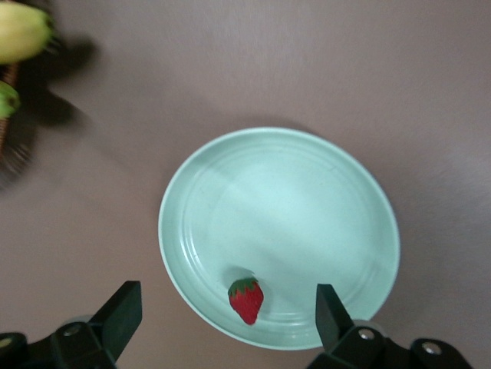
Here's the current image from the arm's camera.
1. Check whether the end effector's approach axis comes within 2 cm of the red strawberry.
No.
2. Check whether the end effector's approach axis comes within 2 cm of the plate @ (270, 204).
No.
3. How far is it, along the gripper's heading, from the fingertips to the red strawberry?
Approximately 10.1 cm.
4. Approach-axis distance from fingertips to the plate, please.
Approximately 9.7 cm.
